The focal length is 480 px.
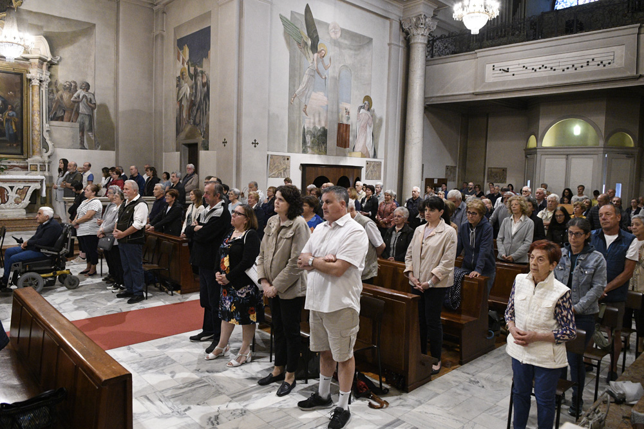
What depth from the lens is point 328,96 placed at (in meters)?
13.3

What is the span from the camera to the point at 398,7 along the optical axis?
15070mm

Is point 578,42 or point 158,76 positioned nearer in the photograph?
point 578,42

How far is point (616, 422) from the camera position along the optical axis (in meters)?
2.72

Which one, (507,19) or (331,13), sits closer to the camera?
(331,13)

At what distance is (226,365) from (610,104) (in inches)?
525

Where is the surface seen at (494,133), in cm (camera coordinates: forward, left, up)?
(1698, -616, 289)

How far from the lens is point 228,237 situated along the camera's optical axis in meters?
4.50

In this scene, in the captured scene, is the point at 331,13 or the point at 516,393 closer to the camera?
the point at 516,393

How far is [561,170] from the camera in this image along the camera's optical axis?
1424cm

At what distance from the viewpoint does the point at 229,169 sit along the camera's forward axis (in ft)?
37.7

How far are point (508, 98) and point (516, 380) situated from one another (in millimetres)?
12991

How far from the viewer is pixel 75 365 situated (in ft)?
8.55

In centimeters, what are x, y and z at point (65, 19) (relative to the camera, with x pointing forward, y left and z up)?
(1274, 686, 521)

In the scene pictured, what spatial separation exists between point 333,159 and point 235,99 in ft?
11.5

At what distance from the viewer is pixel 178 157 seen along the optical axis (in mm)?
13516

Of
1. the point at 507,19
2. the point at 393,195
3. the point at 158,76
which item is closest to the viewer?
the point at 393,195

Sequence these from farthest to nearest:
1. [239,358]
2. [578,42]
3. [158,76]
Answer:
[158,76] → [578,42] → [239,358]

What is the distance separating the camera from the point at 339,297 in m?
3.39

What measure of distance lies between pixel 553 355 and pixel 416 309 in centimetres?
140

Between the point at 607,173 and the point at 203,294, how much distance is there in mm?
12717

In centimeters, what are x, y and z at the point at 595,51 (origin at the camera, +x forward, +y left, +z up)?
(1169, -670, 401)

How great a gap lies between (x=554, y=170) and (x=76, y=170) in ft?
43.2
